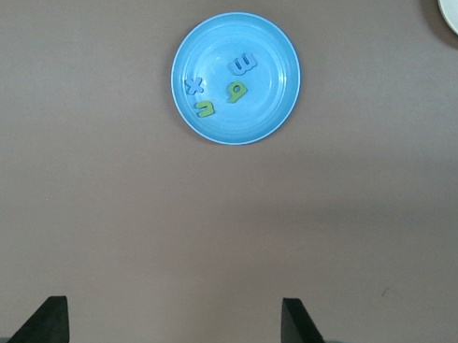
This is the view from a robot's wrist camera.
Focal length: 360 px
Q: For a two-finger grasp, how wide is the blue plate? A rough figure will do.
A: 199 mm.
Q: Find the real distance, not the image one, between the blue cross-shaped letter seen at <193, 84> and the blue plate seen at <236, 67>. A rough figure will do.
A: 74 mm.
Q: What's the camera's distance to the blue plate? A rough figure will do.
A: 570 mm.
